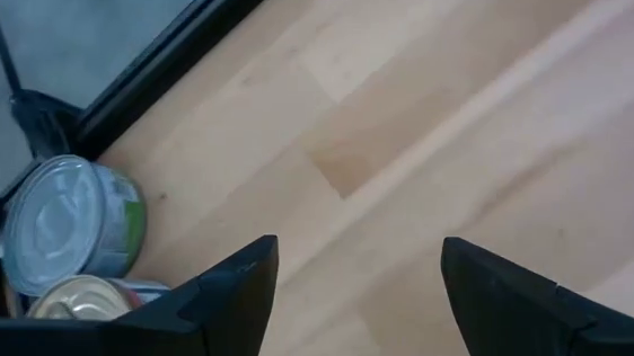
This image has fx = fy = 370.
Of the surface at <588, 161> and the surface at <346, 171>, the one farther from the camera is the surface at <346, 171>.
From the look of it, the surface at <129, 103> is 9.9 in from the camera.
Along the camera's viewing axis, the surface at <360, 300> is 6.7 in out.
Out of the surface at <129, 330> and the surface at <568, 50>, the one further from the camera is the surface at <568, 50>.
The distance from the camera to the surface at <263, 83> is 8.8 in.
Taking depth into account, the surface at <129, 103> and the surface at <129, 330> are 9.6 in apart.
